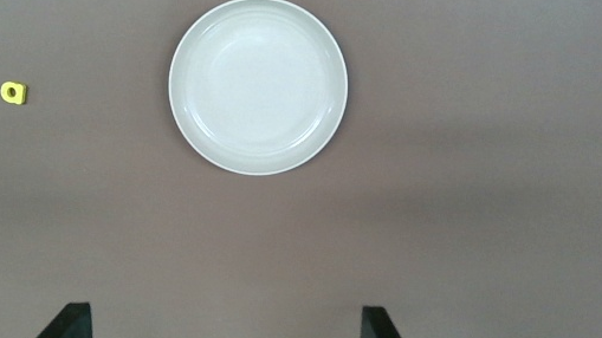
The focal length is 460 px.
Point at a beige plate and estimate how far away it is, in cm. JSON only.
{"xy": [258, 85], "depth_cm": 52.5}
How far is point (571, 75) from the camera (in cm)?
52.9
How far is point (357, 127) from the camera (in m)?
0.54
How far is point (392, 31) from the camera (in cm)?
51.5
